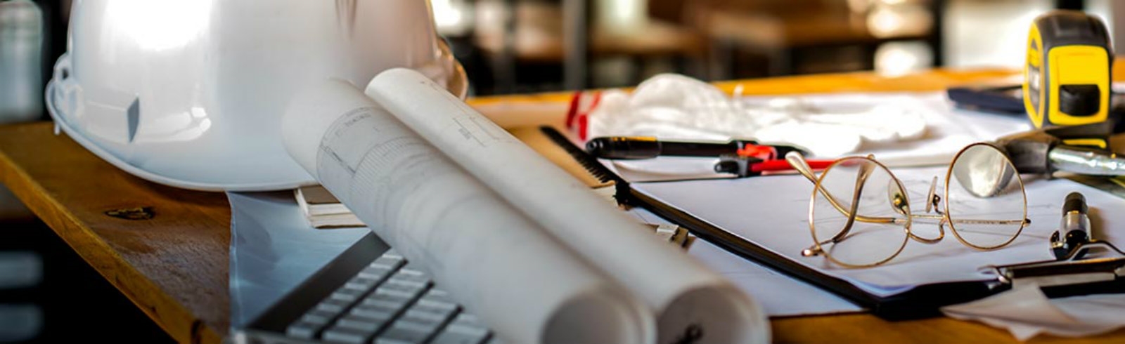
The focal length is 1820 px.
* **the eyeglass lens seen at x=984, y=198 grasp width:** 5.7 cm
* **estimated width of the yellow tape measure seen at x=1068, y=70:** 7.4 cm
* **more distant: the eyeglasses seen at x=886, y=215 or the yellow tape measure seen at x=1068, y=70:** the yellow tape measure
